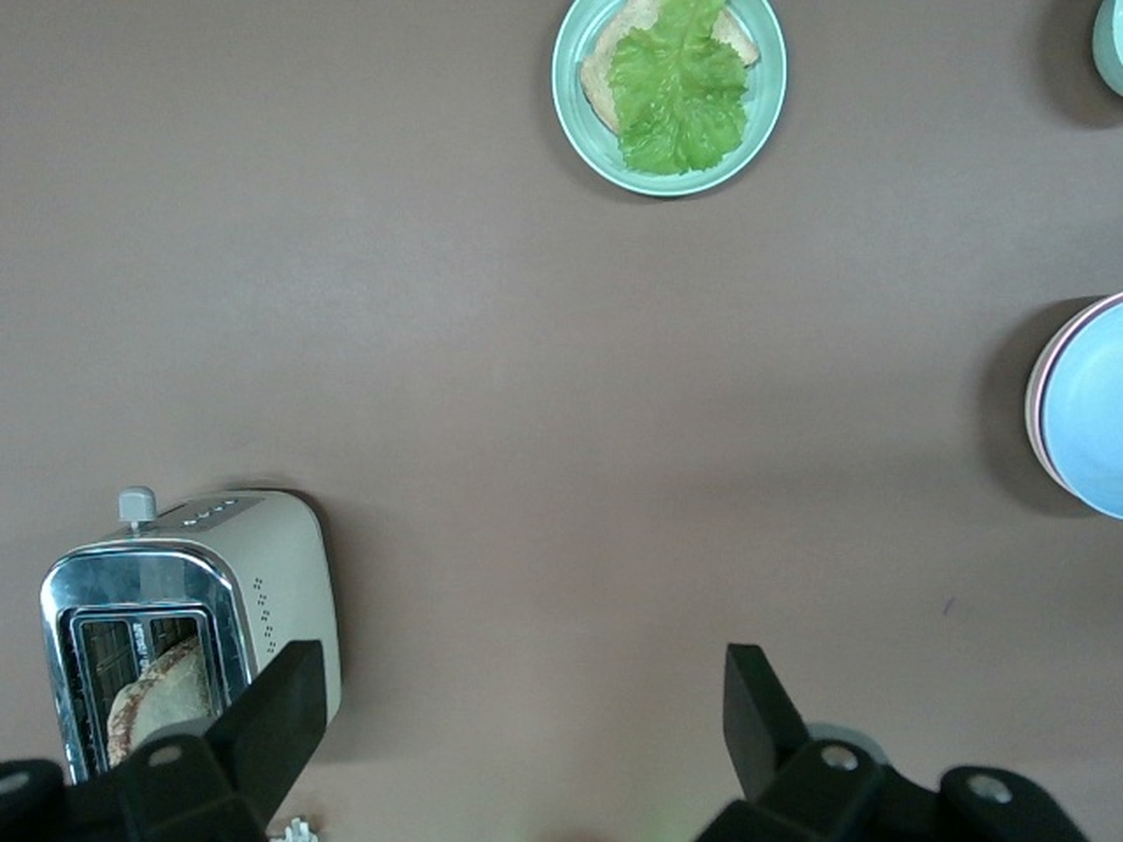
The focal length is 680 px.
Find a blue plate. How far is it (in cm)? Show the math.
Location: (1081, 404)
Edge pixels: (1081, 328), (1081, 499)
Size in the image = 499 - 328 = 171 px
Physical size: about 15.0 cm
Distance = focal length * physical size / size in the image = 680 * 15.0 / 171 = 59.6 cm
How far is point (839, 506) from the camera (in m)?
0.644
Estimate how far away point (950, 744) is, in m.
0.678
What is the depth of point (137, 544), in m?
0.494
